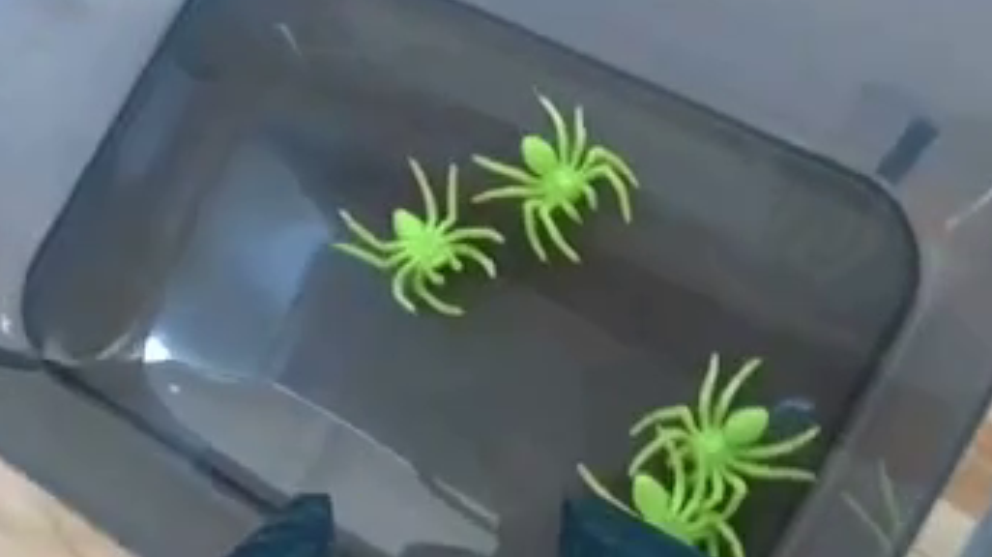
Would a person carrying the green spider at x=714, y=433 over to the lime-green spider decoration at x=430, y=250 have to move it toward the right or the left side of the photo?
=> left
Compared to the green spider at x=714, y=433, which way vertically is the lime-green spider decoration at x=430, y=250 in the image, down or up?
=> up
